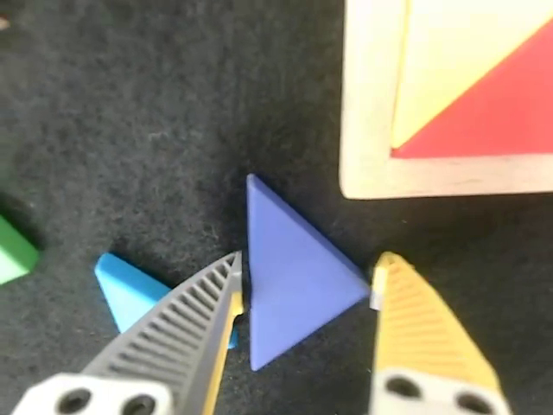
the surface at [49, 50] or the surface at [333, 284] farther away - the surface at [333, 284]
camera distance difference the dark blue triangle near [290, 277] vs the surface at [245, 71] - 0.026 m
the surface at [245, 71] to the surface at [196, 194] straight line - 0.034 m
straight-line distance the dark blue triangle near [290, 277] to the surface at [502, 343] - 0.080 m
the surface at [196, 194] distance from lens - 0.102 m
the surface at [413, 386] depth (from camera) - 0.072 m
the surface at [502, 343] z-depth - 0.133 m
